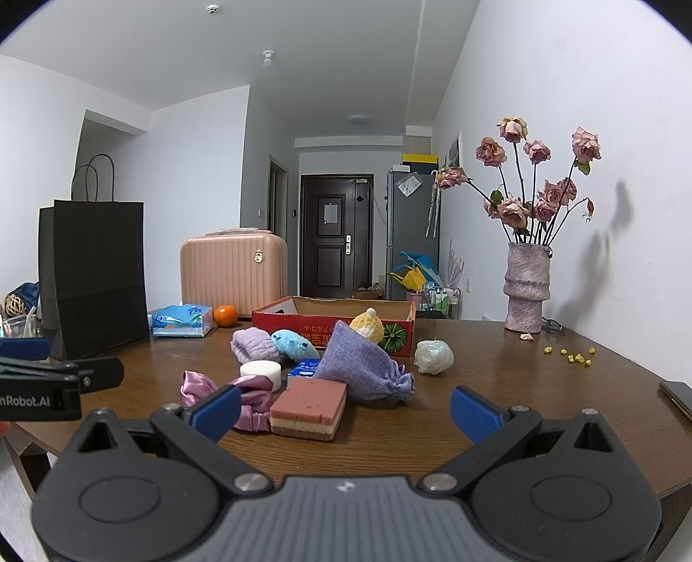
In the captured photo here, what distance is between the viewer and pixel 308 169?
4.83m

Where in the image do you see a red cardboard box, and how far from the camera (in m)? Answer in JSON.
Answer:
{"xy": [303, 322], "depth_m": 0.629}

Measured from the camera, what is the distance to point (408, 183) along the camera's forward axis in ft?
10.39

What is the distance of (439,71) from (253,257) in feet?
8.64

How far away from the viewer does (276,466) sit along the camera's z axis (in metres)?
0.28

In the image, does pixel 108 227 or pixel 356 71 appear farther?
pixel 356 71

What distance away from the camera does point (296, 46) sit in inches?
79.24

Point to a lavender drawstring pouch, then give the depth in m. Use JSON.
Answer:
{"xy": [361, 372], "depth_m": 0.395}

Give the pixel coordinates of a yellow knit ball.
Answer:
[366, 327]

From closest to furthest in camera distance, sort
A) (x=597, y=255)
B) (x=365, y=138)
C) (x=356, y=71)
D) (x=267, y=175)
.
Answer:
(x=597, y=255)
(x=356, y=71)
(x=267, y=175)
(x=365, y=138)

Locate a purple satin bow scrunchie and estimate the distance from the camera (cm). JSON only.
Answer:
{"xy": [253, 398], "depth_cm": 34.5}

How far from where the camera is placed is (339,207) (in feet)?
16.30

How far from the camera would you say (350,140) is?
4.46 meters

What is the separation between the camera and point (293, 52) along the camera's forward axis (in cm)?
210.0

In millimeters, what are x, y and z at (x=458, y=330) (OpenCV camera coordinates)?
(292, 47, 813)

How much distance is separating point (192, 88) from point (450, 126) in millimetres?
2659

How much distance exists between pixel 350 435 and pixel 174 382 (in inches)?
11.85

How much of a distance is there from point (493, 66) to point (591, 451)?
195.2cm

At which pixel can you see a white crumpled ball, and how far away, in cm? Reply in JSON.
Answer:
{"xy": [434, 357], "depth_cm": 49.5}

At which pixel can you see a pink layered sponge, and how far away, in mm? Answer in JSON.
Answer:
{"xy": [309, 409], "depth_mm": 335}

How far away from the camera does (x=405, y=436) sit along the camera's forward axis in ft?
1.11

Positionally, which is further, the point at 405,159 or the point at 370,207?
the point at 370,207

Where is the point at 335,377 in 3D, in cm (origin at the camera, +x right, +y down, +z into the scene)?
(-1.5, 8.3, 40.9)
